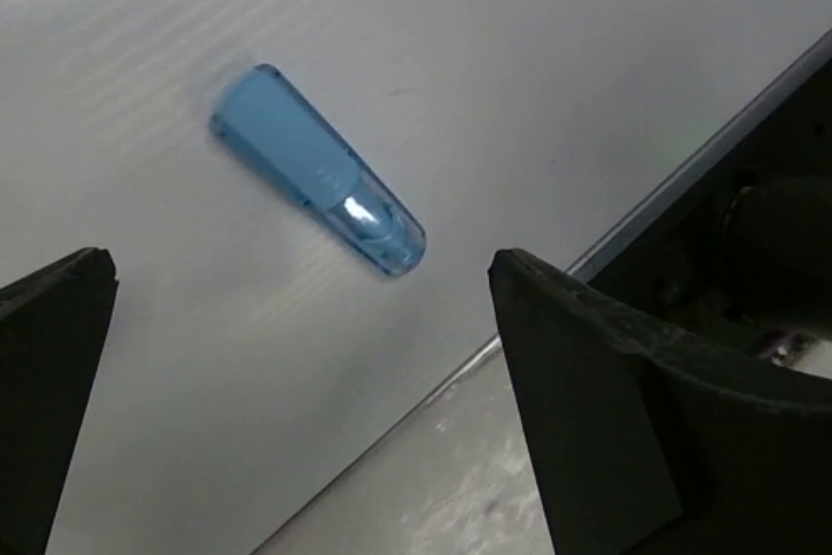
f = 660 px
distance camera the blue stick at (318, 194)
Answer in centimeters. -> About 21.5 centimeters
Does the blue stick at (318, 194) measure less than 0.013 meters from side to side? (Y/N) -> N
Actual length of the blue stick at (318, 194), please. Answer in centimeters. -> About 8.8 centimeters
